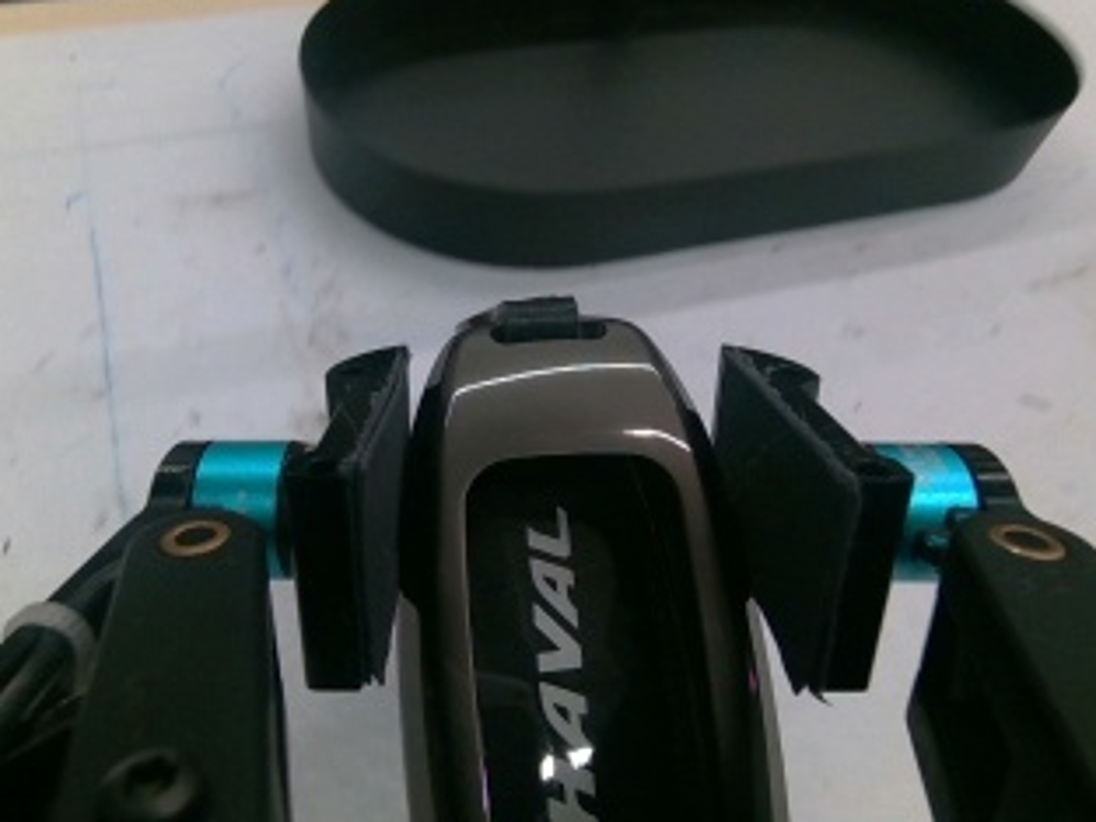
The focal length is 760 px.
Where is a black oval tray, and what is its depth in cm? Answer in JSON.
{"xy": [562, 124], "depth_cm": 29.3}
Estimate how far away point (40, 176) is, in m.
0.25
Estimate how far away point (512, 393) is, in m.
0.10
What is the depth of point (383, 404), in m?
0.10
